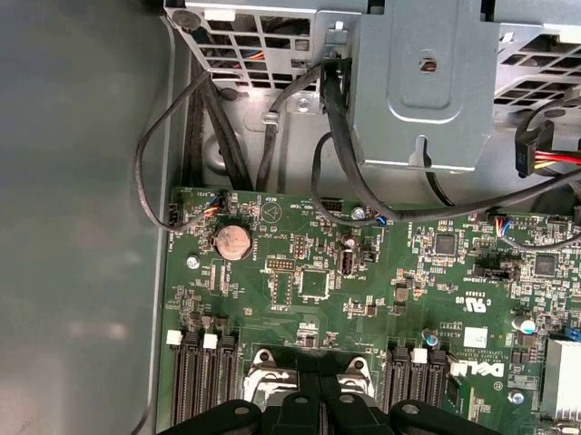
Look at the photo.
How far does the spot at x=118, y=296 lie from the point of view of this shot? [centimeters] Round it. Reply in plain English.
The z-distance from the camera to the spot at x=118, y=296 is 17 centimeters.
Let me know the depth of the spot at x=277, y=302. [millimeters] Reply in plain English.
In this image, the depth of the spot at x=277, y=302 is roughly 211 millimeters.
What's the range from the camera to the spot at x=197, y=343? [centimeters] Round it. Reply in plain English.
Looking through the camera, the spot at x=197, y=343 is about 20 centimeters away.
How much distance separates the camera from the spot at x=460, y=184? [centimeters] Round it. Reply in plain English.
The distance between the lens and the spot at x=460, y=184 is 22 centimeters.
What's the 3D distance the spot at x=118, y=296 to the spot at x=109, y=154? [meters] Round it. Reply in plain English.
The distance of the spot at x=118, y=296 from the spot at x=109, y=154 is about 0.07 meters.
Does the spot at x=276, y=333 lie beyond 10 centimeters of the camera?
yes
